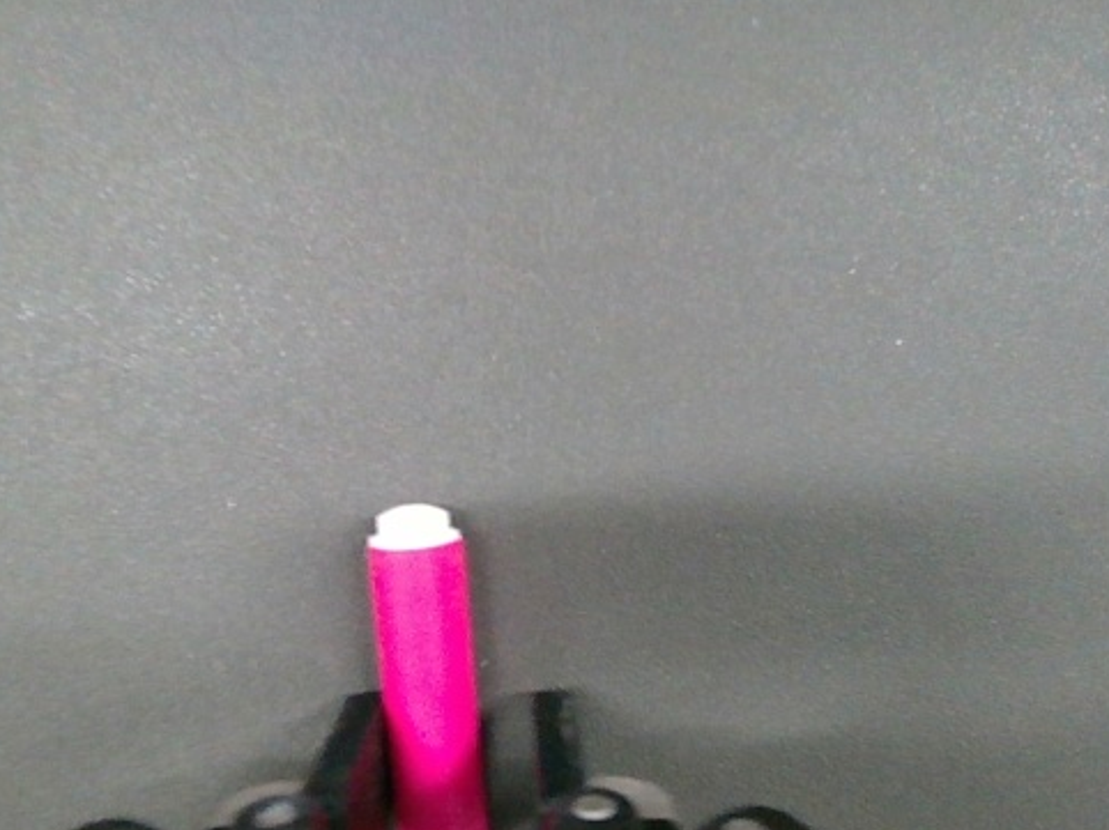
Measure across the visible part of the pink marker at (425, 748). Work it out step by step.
Real span: about 1.5 cm
Edges: (389, 751), (478, 744)
Span in pixels = sqrt((478 - 389)^2 + (751 - 744)^2) = 89 px
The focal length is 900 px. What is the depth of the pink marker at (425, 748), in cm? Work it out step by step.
Depth = focal length * real span / span in pixels = 900 * 1.5 / 89 = 15.2 cm
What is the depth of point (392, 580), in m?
0.14
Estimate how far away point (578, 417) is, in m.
0.16
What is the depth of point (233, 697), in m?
0.15
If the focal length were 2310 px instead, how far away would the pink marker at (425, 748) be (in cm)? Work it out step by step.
Depth = focal length * real span / span in pixels = 2310 * 1.5 / 89 = 38.9 cm
